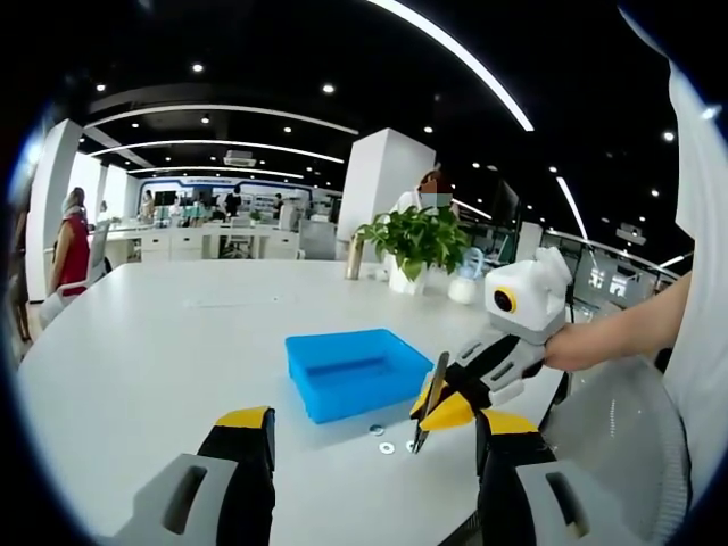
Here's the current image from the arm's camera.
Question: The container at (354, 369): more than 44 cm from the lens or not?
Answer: No

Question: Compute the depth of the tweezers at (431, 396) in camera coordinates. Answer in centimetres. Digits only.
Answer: 19.8

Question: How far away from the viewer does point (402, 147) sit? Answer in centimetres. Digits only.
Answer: 285.1

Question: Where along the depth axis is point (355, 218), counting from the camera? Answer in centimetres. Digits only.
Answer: 327.4

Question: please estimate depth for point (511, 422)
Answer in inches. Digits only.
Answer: 3.4

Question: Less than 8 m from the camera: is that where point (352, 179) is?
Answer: Yes

